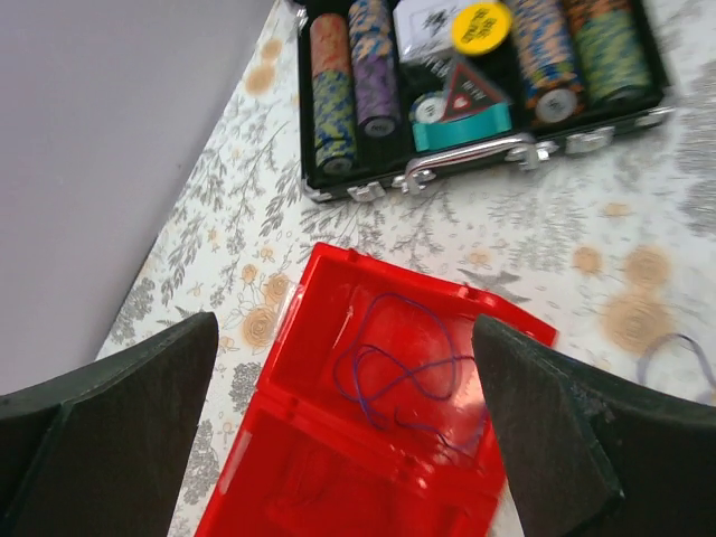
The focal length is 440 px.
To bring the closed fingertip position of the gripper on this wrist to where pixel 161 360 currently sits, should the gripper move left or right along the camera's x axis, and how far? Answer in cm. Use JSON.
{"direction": "left", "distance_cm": 4.4}

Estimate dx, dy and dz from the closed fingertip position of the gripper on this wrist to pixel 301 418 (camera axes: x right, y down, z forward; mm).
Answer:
(-31, 83, 152)

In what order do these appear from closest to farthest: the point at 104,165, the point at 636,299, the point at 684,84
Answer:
the point at 636,299, the point at 684,84, the point at 104,165

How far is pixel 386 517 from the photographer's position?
1.102 ft

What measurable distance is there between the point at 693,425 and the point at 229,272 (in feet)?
1.42

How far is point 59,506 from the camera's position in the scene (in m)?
0.07

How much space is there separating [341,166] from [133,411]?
0.34m

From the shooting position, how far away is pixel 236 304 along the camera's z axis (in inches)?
17.38

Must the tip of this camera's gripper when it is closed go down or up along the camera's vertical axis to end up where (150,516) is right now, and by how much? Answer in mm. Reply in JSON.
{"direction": "down", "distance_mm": 39}

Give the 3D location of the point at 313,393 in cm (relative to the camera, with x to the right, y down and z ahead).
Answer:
(-2.7, 9.4, 34.1)

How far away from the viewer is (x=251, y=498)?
12.99 inches

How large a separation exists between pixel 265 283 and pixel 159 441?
33.3 centimetres

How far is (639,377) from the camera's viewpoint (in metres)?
0.30

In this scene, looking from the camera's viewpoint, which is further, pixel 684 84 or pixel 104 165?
pixel 104 165

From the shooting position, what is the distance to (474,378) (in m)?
0.34

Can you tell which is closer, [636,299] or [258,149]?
[636,299]

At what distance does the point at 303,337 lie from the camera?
340mm

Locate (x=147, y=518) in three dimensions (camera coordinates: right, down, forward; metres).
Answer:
(-0.046, 0.056, 0.099)

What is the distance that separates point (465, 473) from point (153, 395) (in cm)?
23.0

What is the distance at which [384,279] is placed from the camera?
0.31 meters

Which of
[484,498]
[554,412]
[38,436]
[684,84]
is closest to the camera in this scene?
[38,436]

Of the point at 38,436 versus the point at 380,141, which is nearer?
the point at 38,436

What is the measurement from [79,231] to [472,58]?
410 millimetres

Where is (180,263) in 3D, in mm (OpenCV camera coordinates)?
(-186, -10, 483)

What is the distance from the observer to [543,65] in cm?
33.8

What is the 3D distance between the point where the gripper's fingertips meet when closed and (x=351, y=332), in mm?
239

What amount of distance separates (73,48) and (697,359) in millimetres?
541
